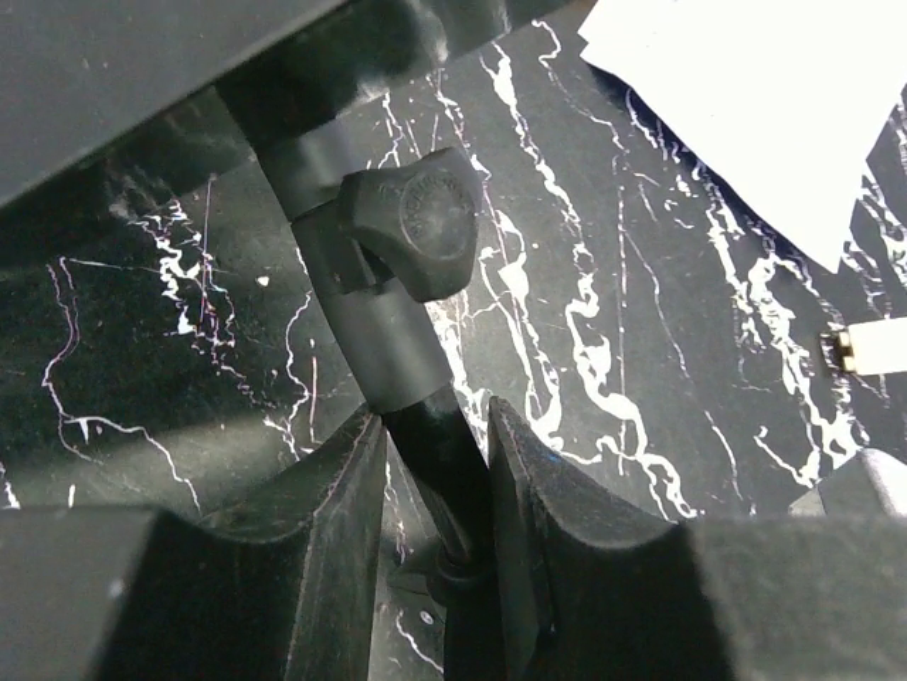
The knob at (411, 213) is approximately 0.022 m in width.
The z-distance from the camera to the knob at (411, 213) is 0.097 m.
